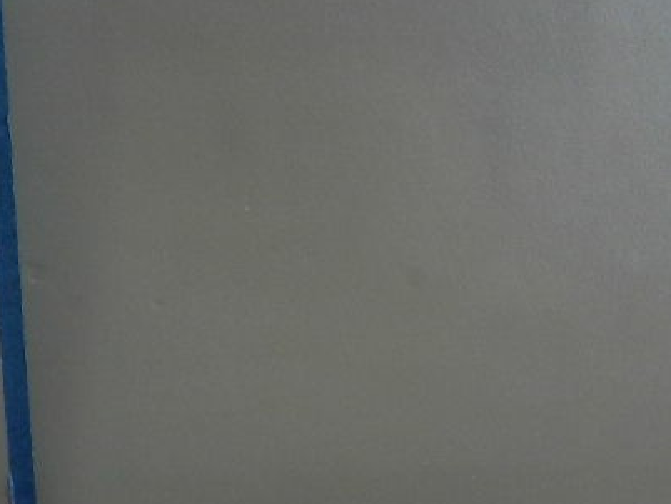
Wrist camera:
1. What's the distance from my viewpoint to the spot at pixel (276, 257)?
30.3 cm
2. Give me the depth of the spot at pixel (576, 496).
33.4 cm
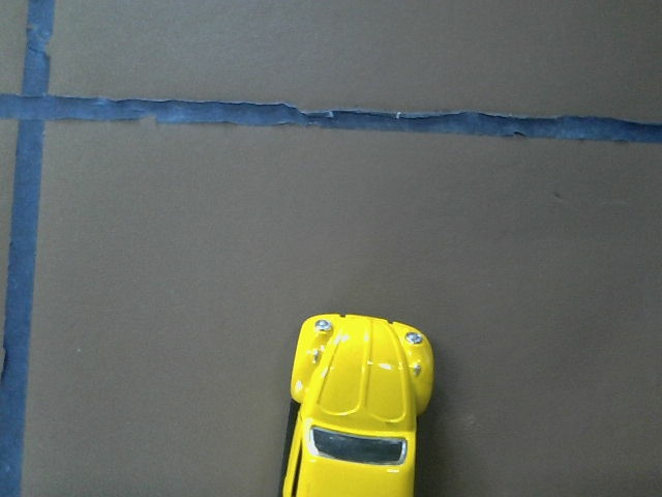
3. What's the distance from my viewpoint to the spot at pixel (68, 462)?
17.5 cm
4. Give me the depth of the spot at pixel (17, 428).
17.6 cm
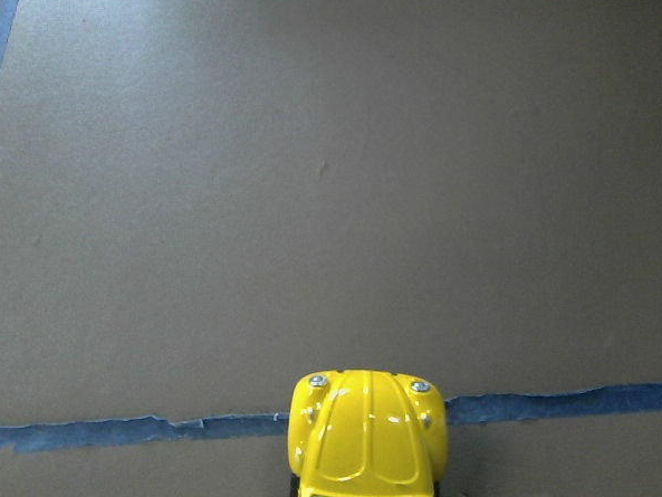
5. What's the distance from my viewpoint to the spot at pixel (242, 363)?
19.4 cm
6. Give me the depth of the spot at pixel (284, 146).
23.7 cm
